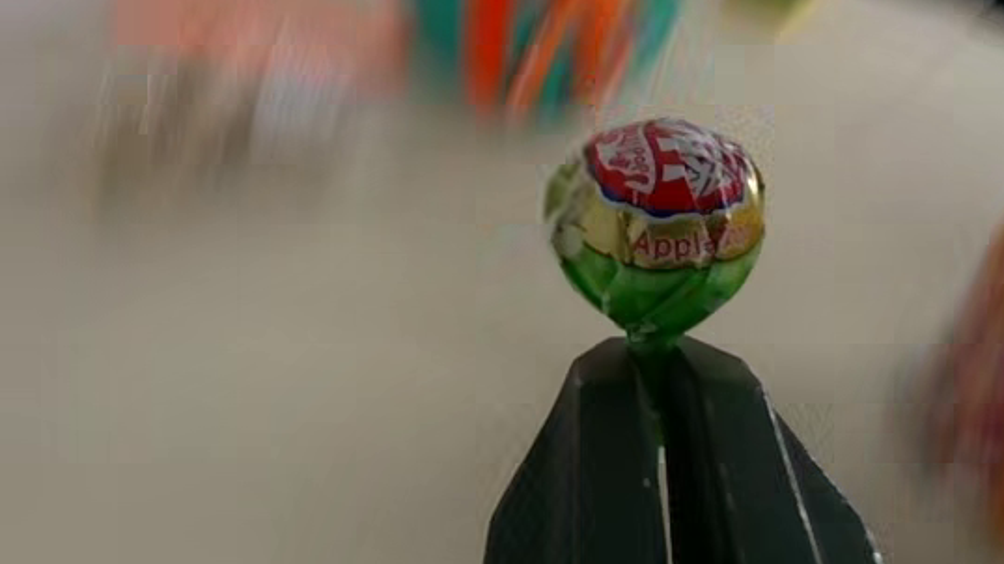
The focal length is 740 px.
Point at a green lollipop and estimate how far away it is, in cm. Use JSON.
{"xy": [657, 226], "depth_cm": 8.2}
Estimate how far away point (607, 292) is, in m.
0.086
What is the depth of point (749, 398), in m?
0.078
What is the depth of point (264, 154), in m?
0.321
